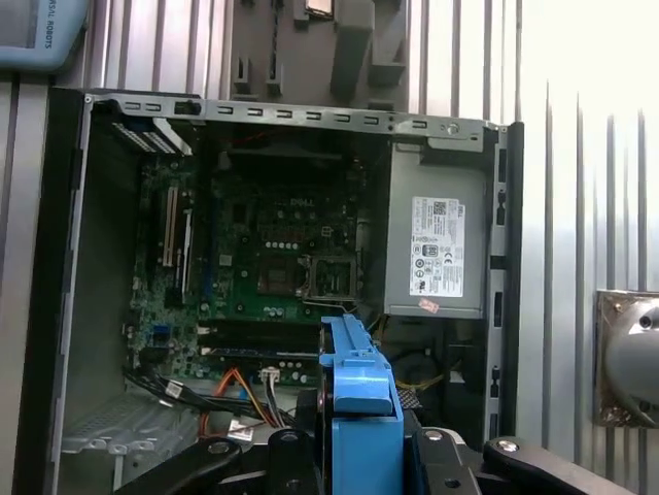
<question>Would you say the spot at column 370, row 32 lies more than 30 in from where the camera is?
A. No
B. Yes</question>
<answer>A</answer>
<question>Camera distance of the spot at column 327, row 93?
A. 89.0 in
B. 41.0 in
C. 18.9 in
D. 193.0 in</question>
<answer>C</answer>
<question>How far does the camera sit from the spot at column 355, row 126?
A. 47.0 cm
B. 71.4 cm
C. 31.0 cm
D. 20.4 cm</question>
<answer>C</answer>
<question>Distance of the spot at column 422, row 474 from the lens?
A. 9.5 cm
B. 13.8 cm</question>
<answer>A</answer>
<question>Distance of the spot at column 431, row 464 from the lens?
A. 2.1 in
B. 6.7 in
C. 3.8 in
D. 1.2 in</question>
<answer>C</answer>
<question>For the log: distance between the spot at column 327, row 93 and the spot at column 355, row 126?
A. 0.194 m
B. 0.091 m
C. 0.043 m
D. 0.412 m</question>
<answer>A</answer>
